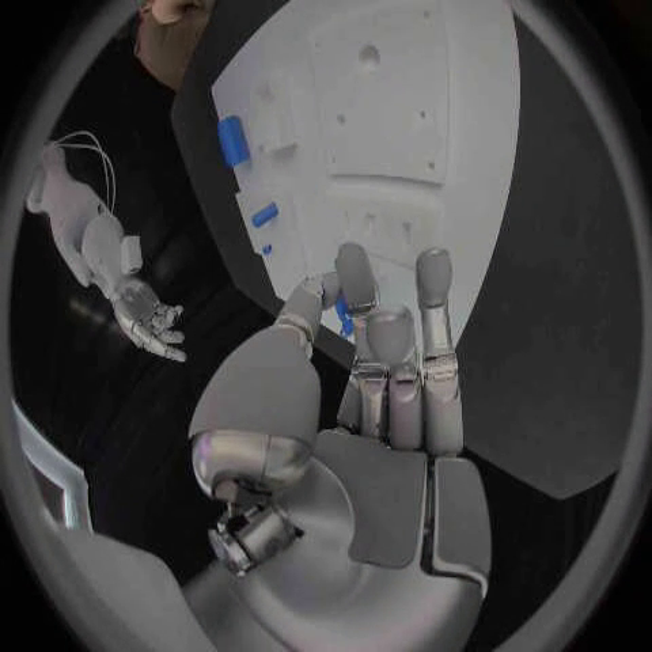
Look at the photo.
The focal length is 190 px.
pixel (476, 227) depth value (millimetres)	106
pixel (189, 474) rearward offset from pixel (292, 235) (millimetres)	269
pixel (303, 213) depth (millimetres)	209
range to pixel (171, 254) (millimetres)	828
